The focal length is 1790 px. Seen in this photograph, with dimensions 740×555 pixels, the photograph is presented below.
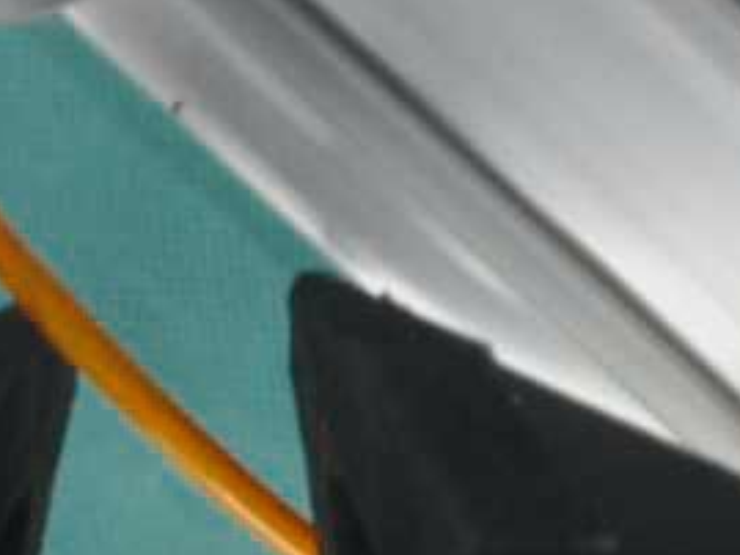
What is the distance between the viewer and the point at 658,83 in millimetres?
179

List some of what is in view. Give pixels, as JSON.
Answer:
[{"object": "rubber", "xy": [15, 278]}]

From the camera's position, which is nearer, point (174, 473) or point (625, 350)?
point (625, 350)

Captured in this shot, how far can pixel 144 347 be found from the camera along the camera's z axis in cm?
21.2

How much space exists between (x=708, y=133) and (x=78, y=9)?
0.06 metres

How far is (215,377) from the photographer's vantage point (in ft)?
0.70

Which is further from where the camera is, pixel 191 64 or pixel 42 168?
pixel 42 168

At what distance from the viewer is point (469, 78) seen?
0.577ft

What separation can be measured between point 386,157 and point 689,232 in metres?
0.03

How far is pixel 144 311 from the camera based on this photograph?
211mm

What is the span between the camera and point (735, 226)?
0.602 feet

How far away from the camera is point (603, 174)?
0.18m

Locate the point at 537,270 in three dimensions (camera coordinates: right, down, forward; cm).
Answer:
(1.7, -0.1, 18.3)

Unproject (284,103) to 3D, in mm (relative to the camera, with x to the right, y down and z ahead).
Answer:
(-8, -17, 174)

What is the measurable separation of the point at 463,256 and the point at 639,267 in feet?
0.06

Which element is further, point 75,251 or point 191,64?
point 75,251

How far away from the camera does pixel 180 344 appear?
0.696 ft

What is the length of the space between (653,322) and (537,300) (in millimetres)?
12
